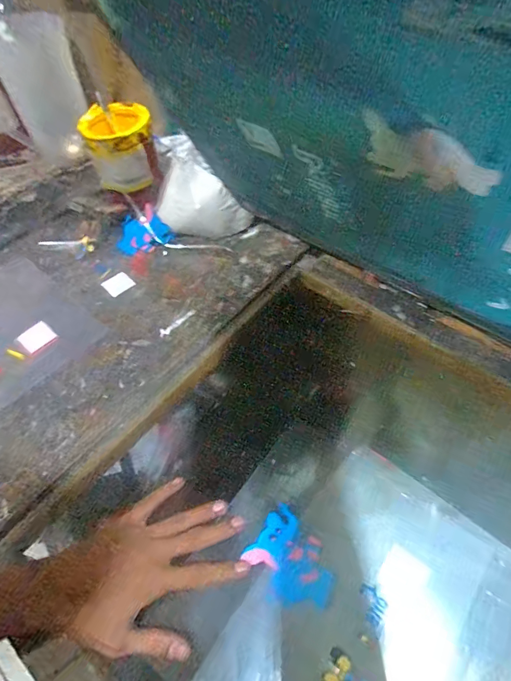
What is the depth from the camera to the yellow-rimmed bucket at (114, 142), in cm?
68.7
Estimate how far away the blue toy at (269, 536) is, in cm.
40.9
